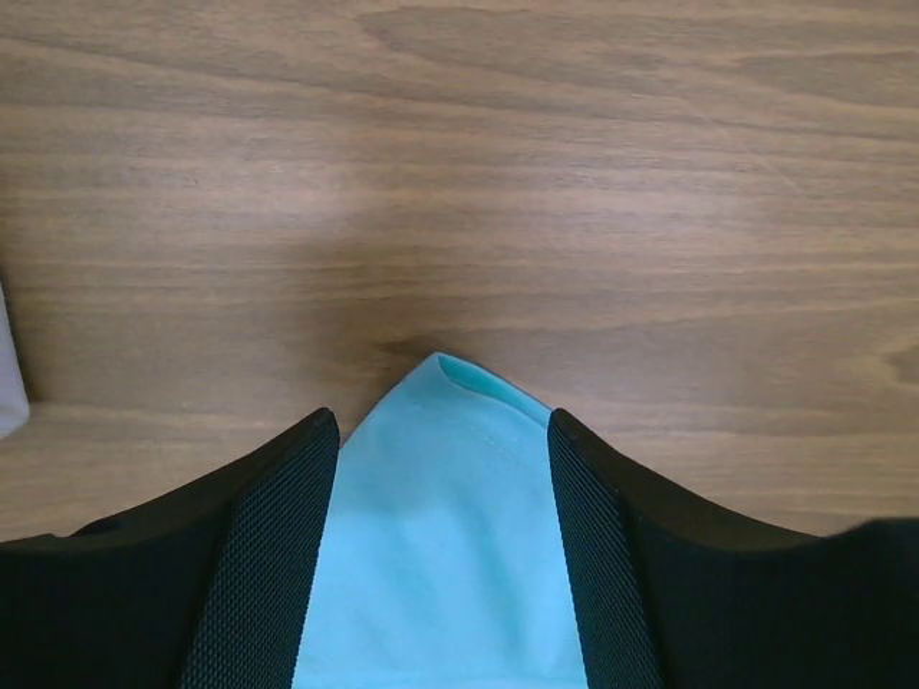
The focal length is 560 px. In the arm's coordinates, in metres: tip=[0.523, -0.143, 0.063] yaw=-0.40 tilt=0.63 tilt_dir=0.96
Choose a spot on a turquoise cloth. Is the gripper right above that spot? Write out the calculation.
Turquoise cloth: at (441, 592)
Where the gripper would land: (427, 378)
Offset right in the picture ≈ 0.003 m
Offset up in the picture ≈ -0.088 m
Picture right, in the arm's axes = (cos(yaw), sin(yaw)) = (cos(-0.40), sin(-0.40)) = (0.921, -0.389)
Picture up, in the arm's axes = (-sin(yaw), cos(yaw)) = (0.389, 0.921)
Move = offset right * picture right + offset up * picture up = 0.003 * (0.921, -0.389) + (-0.088) * (0.389, 0.921) = (-0.031, -0.082) m
Target = tip + move = (0.523, -0.143) + (-0.031, -0.082) = (0.492, -0.225) m
Length of the move = sqrt((-0.031)^2 + (-0.082)^2) = 0.088 m
Lined up (within 0.02 m)? 0.088 >= 0.02, so no
